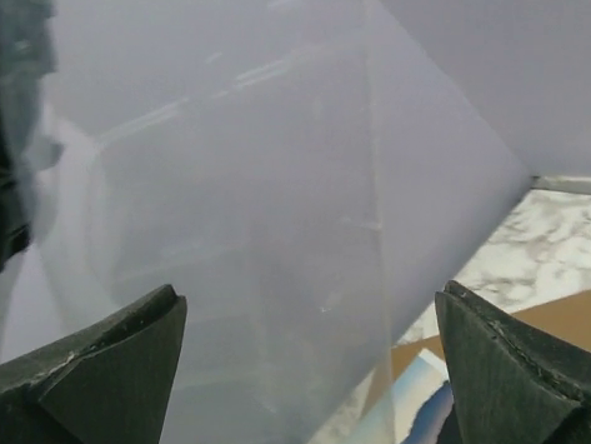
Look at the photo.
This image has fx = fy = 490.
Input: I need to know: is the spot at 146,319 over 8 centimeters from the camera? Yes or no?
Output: yes
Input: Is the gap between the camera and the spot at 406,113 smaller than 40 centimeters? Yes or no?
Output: no
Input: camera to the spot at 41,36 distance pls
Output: Depth: 34 centimeters.
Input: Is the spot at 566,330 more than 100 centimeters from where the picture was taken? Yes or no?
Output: no
